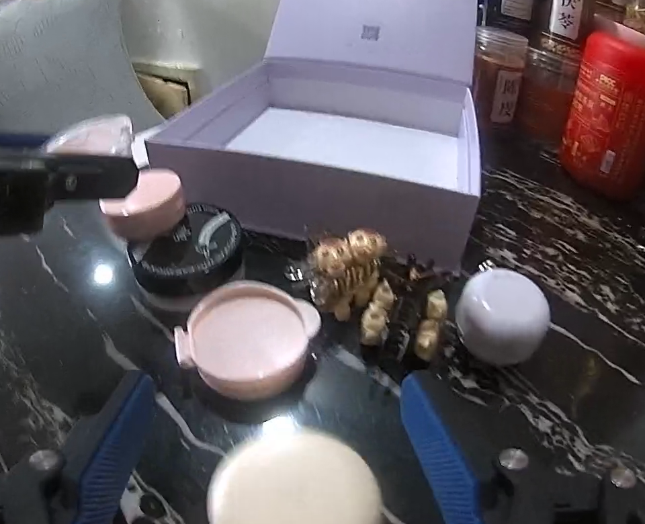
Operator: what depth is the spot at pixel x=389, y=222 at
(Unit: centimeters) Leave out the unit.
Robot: 24.6
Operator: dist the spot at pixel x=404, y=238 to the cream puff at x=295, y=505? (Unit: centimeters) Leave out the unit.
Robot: 18.2
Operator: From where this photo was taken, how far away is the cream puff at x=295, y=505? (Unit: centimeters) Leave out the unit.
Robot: 9.6
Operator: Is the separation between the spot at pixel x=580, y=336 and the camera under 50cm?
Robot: yes
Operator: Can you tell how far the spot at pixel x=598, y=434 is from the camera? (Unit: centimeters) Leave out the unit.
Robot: 17.0
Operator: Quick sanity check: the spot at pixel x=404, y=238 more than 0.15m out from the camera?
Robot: yes
